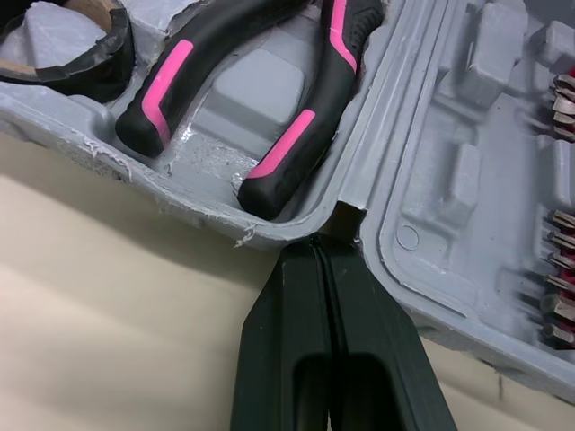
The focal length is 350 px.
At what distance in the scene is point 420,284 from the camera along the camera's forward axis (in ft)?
0.268

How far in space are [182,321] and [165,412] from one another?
0.022m

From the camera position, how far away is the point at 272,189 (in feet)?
0.287

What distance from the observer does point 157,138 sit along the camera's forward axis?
0.291 ft

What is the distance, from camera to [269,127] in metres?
0.103

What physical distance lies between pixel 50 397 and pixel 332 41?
0.405 ft

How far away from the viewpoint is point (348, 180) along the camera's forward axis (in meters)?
0.090

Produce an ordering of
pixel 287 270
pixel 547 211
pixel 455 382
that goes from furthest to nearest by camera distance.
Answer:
pixel 547 211 > pixel 455 382 > pixel 287 270

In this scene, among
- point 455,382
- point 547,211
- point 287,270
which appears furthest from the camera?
point 547,211

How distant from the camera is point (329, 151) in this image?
97 mm

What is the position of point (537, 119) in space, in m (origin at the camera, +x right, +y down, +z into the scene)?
(0.099, -0.037, 0.137)

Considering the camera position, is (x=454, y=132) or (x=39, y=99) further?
(x=454, y=132)

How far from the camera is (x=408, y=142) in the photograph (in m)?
0.100

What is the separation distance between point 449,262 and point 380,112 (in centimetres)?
4.9

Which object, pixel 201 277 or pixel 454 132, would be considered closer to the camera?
pixel 201 277

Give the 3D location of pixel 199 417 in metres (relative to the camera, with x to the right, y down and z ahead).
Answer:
(-0.021, 0.051, 0.087)

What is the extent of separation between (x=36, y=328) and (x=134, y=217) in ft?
0.118

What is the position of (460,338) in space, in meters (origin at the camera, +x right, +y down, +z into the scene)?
(0.042, 0.030, 0.083)

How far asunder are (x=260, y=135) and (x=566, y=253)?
0.104 metres

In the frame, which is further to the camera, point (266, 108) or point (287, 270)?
point (266, 108)

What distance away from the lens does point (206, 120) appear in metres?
0.104

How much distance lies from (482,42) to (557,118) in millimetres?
40

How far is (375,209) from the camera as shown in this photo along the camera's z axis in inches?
3.44
